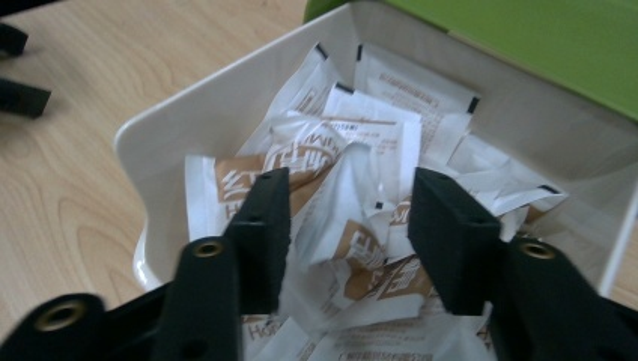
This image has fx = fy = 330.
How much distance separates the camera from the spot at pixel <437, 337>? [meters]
0.095 m.

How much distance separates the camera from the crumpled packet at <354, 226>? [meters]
0.099 m.

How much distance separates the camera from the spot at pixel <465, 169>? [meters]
0.169 m.

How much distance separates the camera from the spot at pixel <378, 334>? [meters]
0.107 m.

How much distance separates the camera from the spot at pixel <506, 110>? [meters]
0.142 m.

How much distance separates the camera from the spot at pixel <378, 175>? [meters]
0.162 m.

